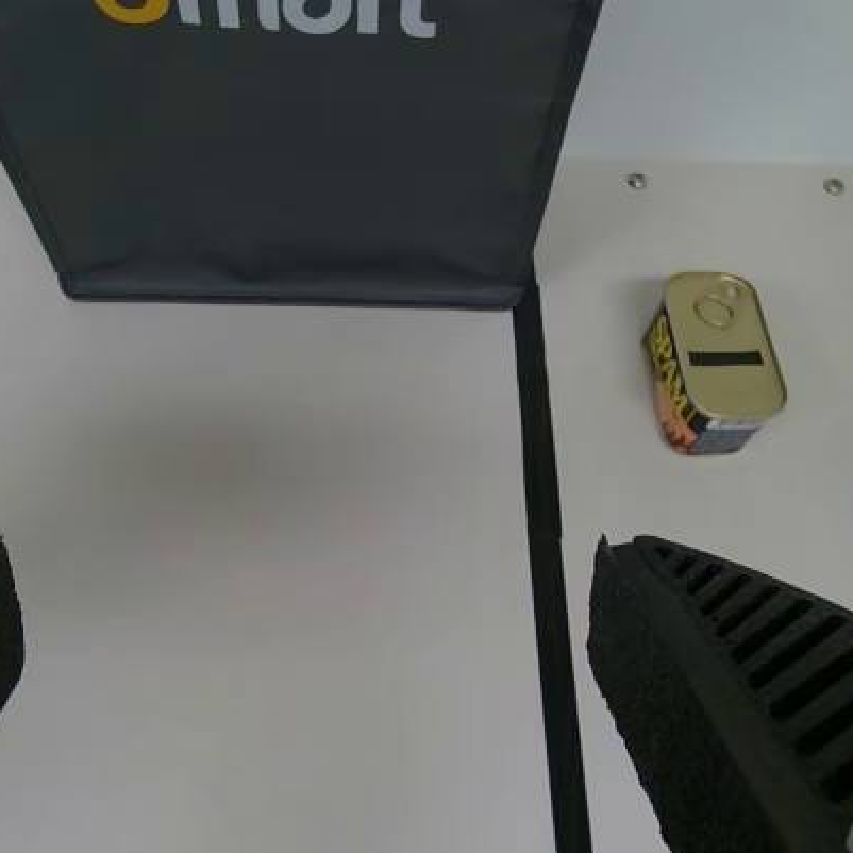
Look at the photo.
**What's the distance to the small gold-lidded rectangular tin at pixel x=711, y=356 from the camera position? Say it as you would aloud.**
eighteen inches

